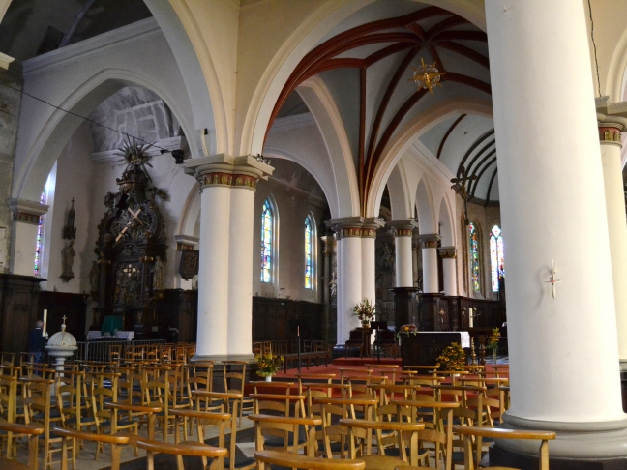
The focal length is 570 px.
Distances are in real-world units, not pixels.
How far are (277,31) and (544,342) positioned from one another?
894cm

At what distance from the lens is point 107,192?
69.1 feet

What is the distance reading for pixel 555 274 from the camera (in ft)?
13.0

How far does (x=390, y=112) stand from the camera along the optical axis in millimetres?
16527

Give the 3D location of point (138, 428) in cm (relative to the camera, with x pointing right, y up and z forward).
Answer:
(-233, -259, 770)

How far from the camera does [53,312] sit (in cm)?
1902

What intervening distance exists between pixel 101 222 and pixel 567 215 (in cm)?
1928

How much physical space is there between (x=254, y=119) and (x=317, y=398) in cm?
750

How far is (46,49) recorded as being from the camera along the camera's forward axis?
16480 mm

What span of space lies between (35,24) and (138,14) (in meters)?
2.81

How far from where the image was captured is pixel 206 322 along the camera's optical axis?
1056 centimetres

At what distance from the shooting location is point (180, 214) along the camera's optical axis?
19.8 m

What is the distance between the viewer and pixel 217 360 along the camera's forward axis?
10.4m

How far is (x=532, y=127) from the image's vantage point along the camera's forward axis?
167 inches

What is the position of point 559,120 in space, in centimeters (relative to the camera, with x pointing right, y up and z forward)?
(182, 85, 419)

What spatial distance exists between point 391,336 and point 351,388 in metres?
10.5

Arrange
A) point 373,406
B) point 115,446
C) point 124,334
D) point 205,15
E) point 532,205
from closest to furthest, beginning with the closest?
1. point 115,446
2. point 532,205
3. point 373,406
4. point 205,15
5. point 124,334

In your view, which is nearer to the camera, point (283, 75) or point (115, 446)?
point (115, 446)

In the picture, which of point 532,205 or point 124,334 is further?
point 124,334

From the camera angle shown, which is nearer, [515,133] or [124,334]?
[515,133]

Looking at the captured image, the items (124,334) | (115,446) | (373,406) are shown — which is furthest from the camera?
(124,334)

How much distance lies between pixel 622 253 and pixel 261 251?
17147mm

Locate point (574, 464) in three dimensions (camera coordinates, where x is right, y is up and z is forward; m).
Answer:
(1.67, -1.47, 3.62)
